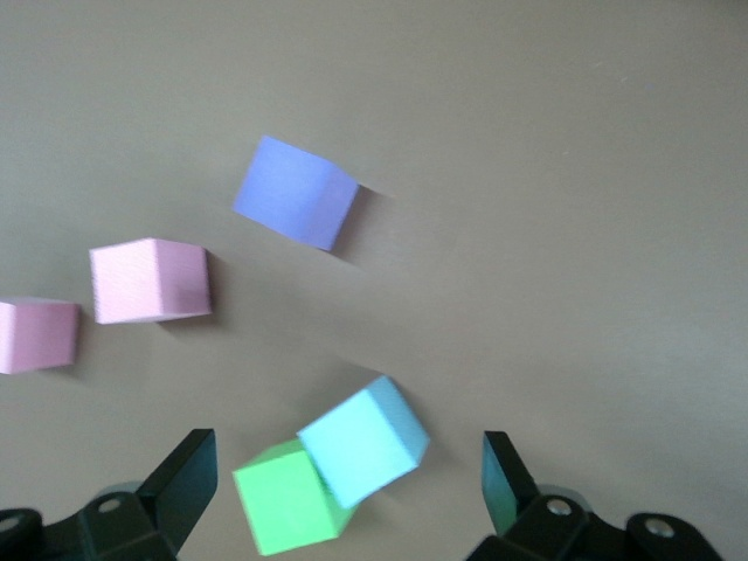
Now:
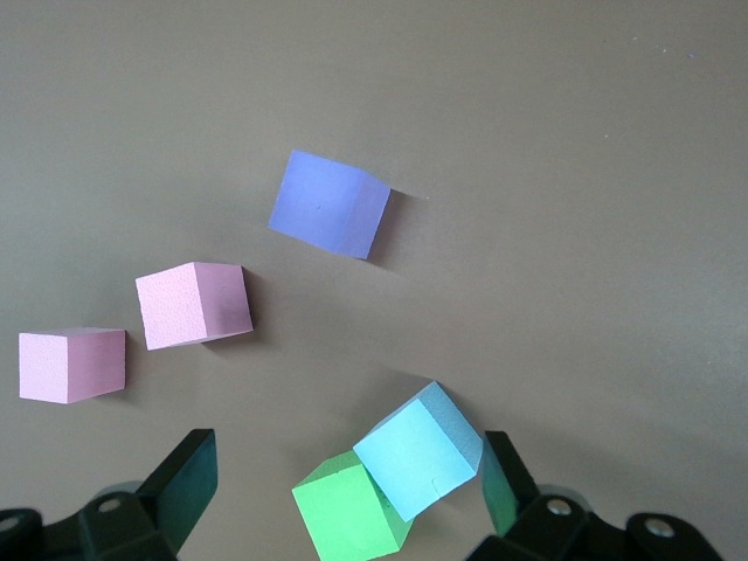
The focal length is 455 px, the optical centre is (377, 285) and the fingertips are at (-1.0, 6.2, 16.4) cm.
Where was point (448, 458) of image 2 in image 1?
[391, 450]
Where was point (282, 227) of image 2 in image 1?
[247, 211]
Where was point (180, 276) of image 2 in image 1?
[139, 251]
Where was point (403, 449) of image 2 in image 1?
[349, 438]
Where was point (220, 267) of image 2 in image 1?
[181, 246]
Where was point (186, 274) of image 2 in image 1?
[145, 250]
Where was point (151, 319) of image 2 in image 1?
[105, 293]
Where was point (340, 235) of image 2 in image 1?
[304, 224]
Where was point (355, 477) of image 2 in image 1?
[299, 463]
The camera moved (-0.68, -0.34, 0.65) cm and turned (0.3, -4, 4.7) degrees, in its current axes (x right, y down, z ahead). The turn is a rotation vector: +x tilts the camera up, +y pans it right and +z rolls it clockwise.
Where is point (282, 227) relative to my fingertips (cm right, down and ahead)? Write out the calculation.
In image 1: (247, 211)
Lens distortion: small
Without the rotation = (247, 211) rotated by (-0.3, 4, -4.7) degrees = (275, 224)
Shift in x = 275 − 282 = -7 px, too small to triangulate
Estimated depth ≈ 32.6 cm
Right of the camera = (x − centre x) × depth ÷ focal length = (282 − 377) × 32.6 ÷ 455 = -6.8 cm
Down from the camera = (y − centre y) × depth ÷ focal length = (227 − 285) × 32.6 ÷ 455 = -4.2 cm
From the fingertips = (right, down, depth) − fingertips = (-6.8, -4.2, 32.6) − (-1.0, 6.2, 16.4) = (-5.8, -10.4, 16.2) cm
Between the fingers? no
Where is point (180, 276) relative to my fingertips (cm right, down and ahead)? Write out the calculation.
In image 1: (139, 251)
Lens distortion: small
Without the rotation = (139, 251) rotated by (-0.3, 4, -4.7) degrees = (176, 272)
Shift in x = 176 − 180 = -4 px, too small to triangulate
Estimated depth ≈ 35.2 cm
Right of the camera ≈ -15.4 cm
Down from the camera ≈ -0.7 cm
From the fingertips = (right, down, depth) − fingertips = (-15.4, -0.7, 35.2) − (-1.0, 6.2, 16.4) = (-14.4, -6.9, 18.8) cm
Between the fingers? no
